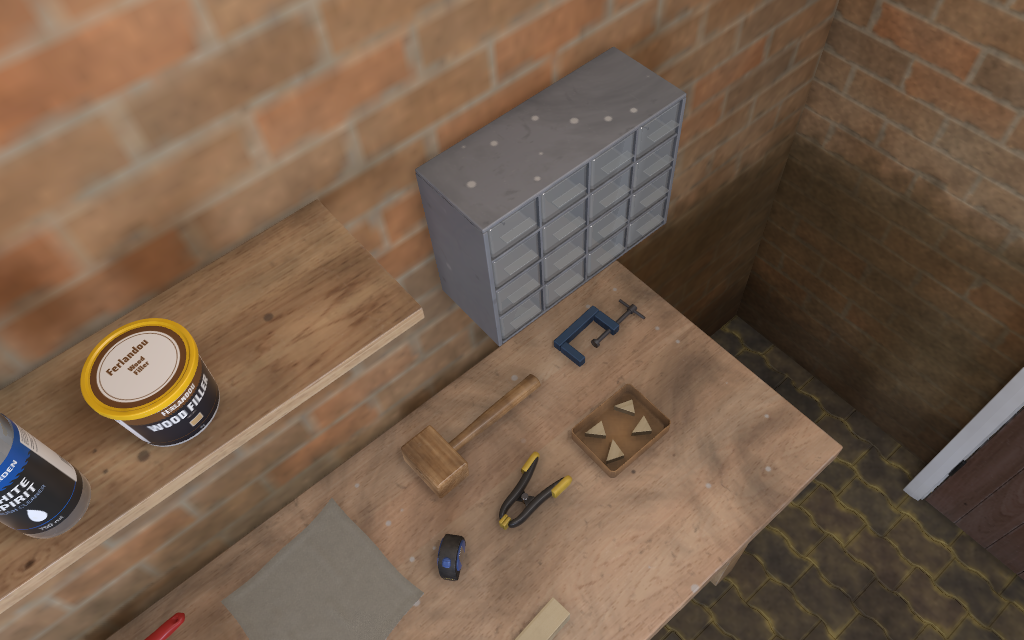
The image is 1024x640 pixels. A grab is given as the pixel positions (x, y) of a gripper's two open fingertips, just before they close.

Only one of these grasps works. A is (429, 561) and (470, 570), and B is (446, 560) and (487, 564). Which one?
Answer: A

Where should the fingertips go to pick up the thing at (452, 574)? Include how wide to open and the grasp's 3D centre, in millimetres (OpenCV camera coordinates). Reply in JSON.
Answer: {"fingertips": [[434, 553], [468, 559]], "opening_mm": 61, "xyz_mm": [-108, 419, 1356]}

